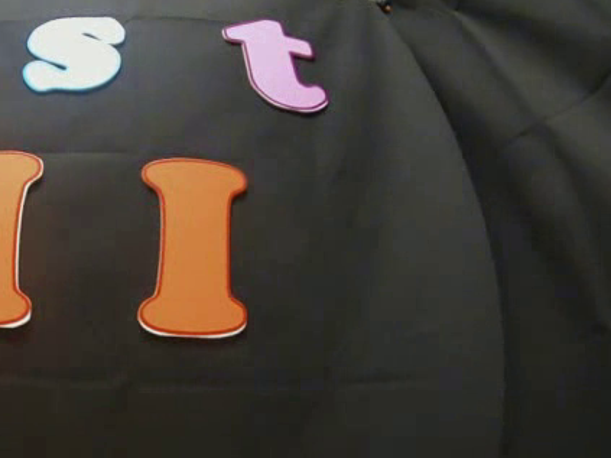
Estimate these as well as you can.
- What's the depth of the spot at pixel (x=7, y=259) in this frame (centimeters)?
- 55.4cm.
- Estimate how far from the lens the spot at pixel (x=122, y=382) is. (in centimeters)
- 55.5cm.
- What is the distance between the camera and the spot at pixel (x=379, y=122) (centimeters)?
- 87.7cm.
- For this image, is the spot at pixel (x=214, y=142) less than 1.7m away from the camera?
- Yep.
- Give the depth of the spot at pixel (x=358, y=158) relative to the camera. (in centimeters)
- 82.4cm.
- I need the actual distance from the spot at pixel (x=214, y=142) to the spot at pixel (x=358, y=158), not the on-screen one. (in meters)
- 0.259m.
